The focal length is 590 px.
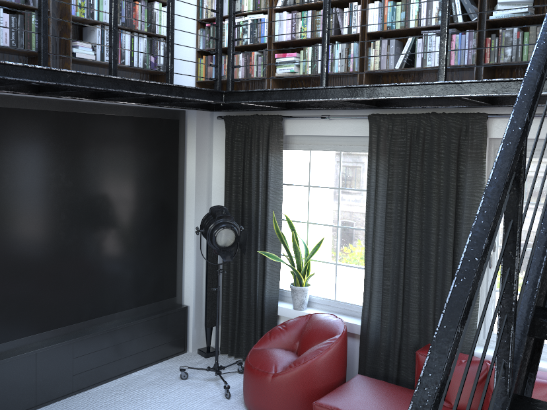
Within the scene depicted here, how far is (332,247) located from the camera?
5.35 meters

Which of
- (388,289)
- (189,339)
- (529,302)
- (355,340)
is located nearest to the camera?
(529,302)

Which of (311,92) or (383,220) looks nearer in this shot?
(311,92)

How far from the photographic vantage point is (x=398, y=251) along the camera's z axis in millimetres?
4745

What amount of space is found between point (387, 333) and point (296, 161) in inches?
69.5

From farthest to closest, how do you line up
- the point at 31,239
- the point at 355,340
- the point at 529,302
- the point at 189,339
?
1. the point at 189,339
2. the point at 355,340
3. the point at 31,239
4. the point at 529,302

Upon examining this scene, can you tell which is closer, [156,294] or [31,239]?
[31,239]

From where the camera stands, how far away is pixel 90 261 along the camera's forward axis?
195 inches

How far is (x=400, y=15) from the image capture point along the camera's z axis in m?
4.40

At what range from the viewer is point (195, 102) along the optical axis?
4.76 metres

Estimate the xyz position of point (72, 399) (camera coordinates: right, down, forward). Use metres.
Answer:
(-1.64, 1.58, 4.76)

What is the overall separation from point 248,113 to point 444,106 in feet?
6.39

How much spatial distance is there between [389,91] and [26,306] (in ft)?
10.3

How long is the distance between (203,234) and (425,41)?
7.76 feet

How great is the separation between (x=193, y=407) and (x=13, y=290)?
1.68 meters

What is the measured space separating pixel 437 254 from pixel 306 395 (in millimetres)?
1449

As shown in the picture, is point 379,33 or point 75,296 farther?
point 75,296

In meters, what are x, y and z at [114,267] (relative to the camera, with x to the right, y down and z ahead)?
(-1.41, 0.55, 5.16)

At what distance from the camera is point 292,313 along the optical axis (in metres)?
5.42

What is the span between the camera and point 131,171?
5229mm

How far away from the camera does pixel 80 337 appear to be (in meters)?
4.84

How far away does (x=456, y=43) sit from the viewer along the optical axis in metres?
4.17

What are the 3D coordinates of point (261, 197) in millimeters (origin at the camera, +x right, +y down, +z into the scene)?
(-108, -68, 5420)
